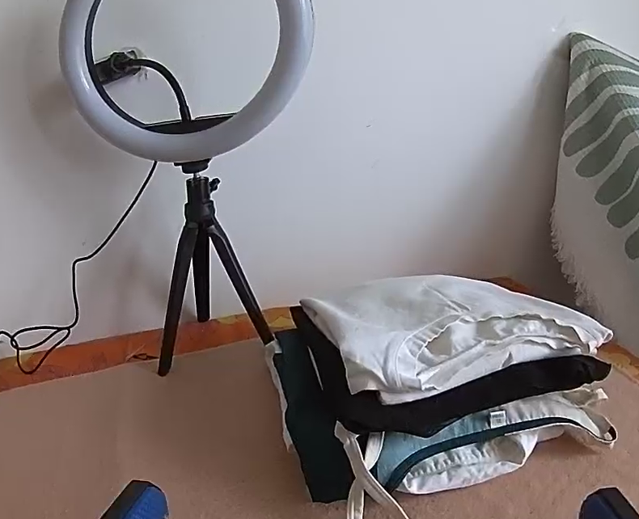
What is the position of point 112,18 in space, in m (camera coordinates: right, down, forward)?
(-0.242, -0.289, 0.498)

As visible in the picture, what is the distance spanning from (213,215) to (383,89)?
29.5cm

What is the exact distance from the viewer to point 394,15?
61.8cm

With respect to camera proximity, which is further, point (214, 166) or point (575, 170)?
point (575, 170)

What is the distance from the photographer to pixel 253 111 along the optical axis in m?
0.462

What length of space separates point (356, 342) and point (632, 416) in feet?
1.018

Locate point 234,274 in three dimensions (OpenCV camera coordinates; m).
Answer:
(-0.092, 0.015, 0.544)

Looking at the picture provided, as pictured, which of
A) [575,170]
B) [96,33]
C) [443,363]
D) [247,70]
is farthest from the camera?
[575,170]

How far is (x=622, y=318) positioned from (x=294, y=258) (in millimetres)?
488

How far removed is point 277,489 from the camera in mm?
357

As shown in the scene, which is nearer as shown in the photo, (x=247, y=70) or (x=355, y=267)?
(x=247, y=70)

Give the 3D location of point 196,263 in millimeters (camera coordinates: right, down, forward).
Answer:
(-145, 2, 579)

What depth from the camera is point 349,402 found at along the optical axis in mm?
348

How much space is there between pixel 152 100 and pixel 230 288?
26.8 centimetres

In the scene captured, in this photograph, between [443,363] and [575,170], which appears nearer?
[443,363]

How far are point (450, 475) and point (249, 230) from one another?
0.421 meters

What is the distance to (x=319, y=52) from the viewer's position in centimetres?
60.9

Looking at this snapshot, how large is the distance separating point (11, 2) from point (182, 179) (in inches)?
12.75

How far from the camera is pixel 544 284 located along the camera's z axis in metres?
0.864

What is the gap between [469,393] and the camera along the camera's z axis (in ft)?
1.197

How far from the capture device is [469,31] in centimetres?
65.6

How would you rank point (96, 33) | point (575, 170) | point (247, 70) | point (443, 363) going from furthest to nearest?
1. point (575, 170)
2. point (247, 70)
3. point (96, 33)
4. point (443, 363)

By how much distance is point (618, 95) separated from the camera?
2.117 feet
